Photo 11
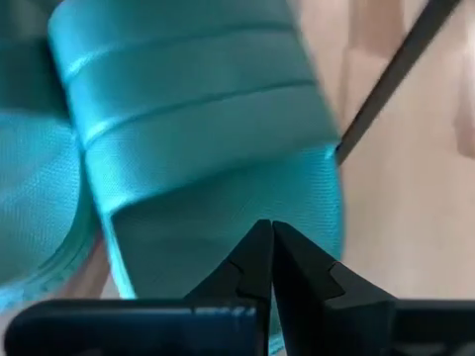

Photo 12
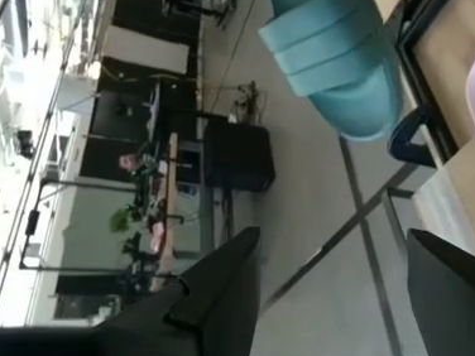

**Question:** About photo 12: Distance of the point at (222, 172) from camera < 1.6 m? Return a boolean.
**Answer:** false

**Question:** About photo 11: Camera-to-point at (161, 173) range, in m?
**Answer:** 0.117 m

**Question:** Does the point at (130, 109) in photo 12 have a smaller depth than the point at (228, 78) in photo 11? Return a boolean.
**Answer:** false

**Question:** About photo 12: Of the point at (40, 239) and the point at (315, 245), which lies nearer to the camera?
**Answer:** the point at (315, 245)

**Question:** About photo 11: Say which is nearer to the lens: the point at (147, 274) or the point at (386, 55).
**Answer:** the point at (147, 274)

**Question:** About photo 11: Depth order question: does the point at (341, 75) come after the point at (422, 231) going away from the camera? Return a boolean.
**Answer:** true

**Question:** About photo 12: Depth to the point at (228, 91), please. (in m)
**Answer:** 5.297 m

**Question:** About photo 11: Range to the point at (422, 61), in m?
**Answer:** 0.226 m

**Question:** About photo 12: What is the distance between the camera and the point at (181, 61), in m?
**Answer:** 5.094 m

